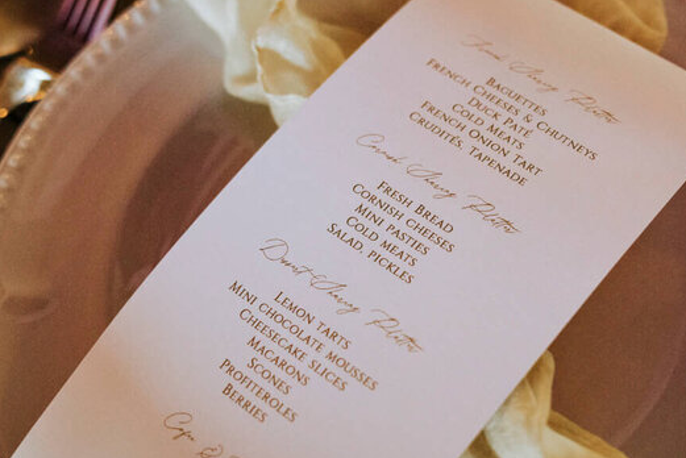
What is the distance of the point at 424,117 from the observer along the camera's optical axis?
36 centimetres

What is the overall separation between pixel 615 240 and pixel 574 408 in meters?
0.07

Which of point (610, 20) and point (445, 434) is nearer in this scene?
point (445, 434)

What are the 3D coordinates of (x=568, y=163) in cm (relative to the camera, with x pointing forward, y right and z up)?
(35, 8, 2)

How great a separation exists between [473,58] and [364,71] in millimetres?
45

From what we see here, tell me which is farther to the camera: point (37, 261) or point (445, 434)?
point (37, 261)

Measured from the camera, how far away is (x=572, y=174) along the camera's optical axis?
34cm

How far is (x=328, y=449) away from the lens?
0.30 m

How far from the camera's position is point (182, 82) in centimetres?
46

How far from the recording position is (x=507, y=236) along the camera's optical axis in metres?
0.33

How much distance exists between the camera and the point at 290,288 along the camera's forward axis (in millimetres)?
332

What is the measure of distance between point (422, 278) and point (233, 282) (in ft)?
0.22

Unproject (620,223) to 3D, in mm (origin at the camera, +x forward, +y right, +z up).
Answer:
(330, 99, 2)

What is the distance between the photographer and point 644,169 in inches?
13.5

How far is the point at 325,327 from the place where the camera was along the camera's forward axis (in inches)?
12.7

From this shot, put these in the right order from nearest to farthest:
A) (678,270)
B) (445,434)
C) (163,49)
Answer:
1. (445,434)
2. (678,270)
3. (163,49)

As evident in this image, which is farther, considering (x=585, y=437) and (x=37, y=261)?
(x=37, y=261)

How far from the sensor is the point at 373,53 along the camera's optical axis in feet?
1.26

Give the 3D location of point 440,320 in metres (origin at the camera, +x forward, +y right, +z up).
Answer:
(0.31, 0.03, -0.03)

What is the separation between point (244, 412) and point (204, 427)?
0.01 metres

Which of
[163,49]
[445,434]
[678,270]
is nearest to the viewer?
[445,434]

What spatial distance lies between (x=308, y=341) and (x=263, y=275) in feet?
0.10

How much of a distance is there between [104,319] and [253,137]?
0.36 feet
